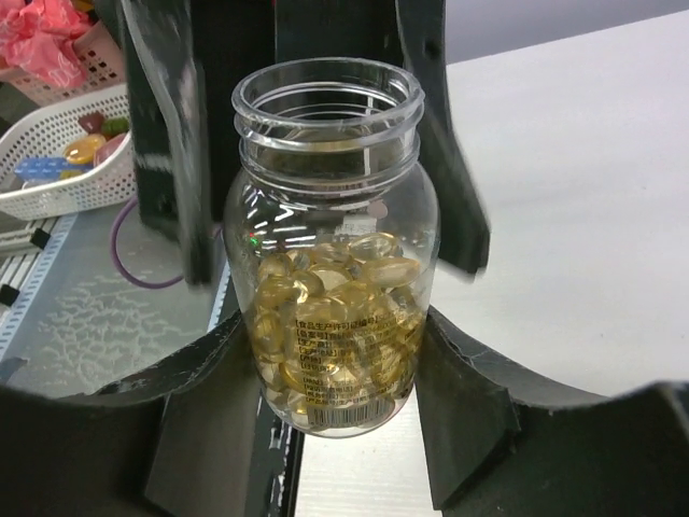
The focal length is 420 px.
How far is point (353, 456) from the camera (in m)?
0.373
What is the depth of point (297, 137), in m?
0.077
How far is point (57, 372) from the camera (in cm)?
53.8
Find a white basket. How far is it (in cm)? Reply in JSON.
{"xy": [48, 129], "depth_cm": 83.4}
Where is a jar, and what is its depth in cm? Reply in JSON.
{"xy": [331, 228], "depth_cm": 8.7}
